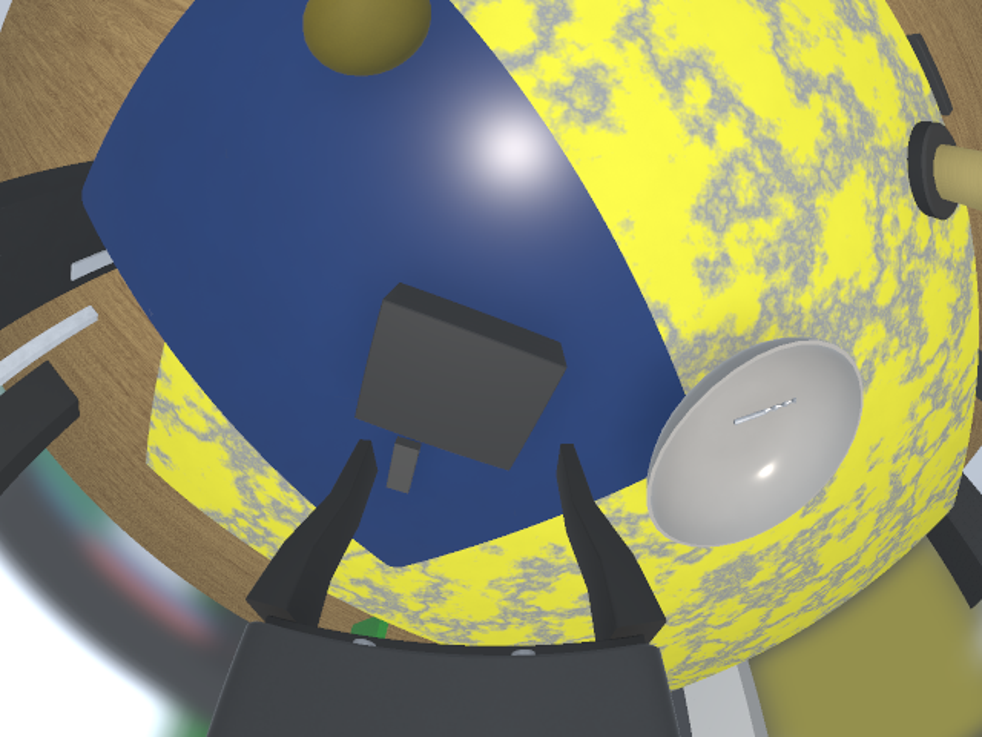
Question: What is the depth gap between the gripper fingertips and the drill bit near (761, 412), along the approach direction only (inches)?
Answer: 4

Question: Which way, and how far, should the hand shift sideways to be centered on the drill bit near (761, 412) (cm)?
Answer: right by 23

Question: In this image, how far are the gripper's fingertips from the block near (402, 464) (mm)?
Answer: 174

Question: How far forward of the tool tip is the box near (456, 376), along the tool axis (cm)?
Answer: 9

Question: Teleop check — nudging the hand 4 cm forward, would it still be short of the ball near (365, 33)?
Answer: Yes

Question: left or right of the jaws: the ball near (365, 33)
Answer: left

